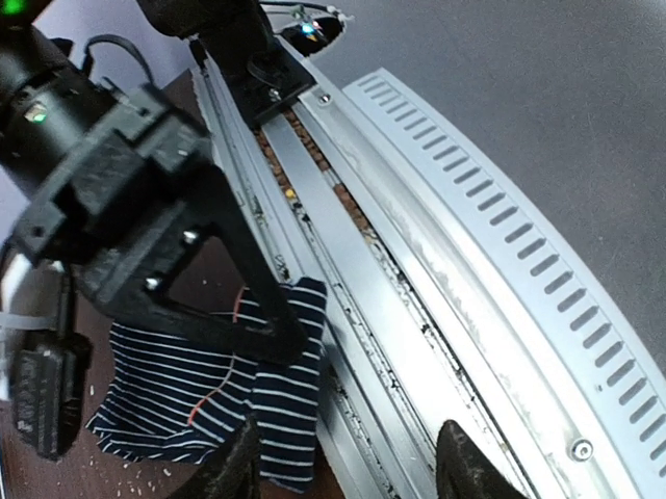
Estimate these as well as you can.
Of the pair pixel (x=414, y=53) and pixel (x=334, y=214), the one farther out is pixel (x=414, y=53).
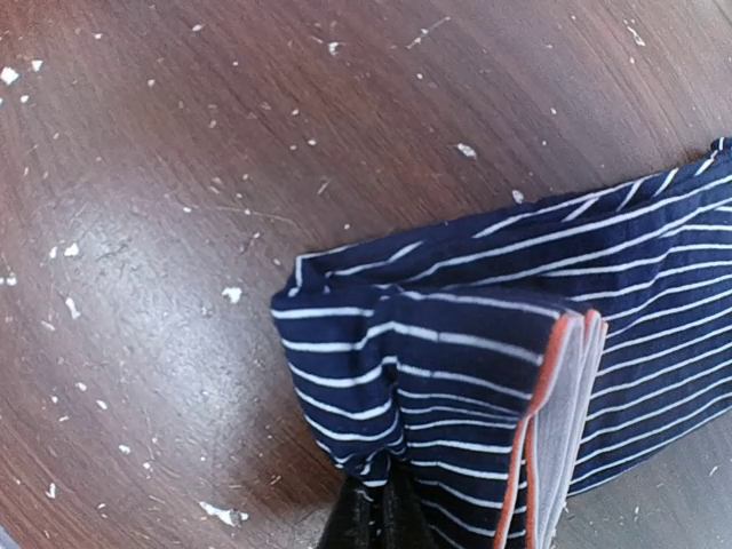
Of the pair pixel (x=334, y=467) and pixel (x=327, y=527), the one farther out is pixel (x=334, y=467).
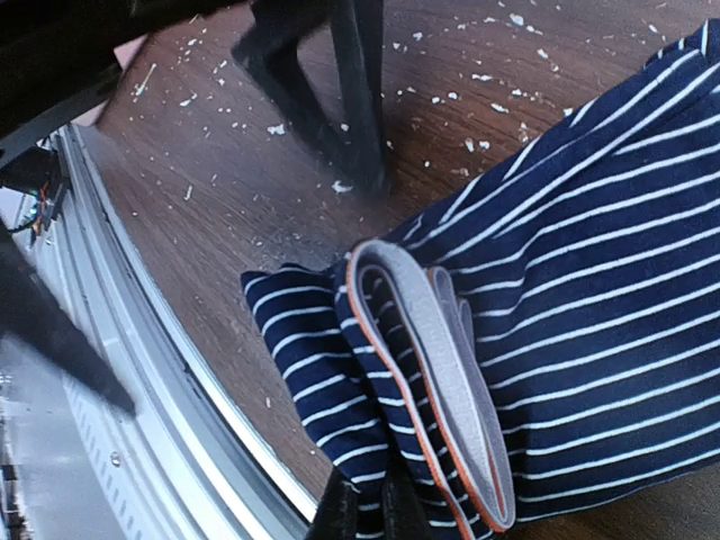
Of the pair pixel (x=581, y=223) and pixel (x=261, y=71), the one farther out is pixel (x=261, y=71).
